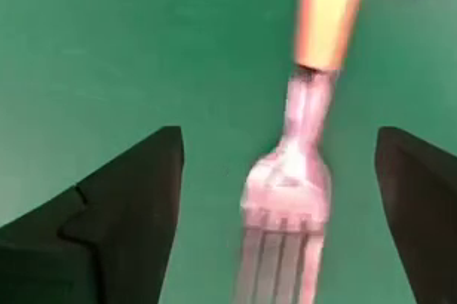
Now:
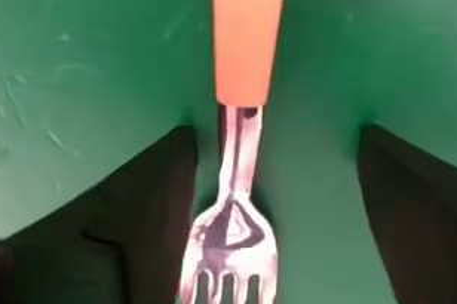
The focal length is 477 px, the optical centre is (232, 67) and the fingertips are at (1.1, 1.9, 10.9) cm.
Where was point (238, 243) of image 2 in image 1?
[295, 185]
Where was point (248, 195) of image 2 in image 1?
[313, 143]
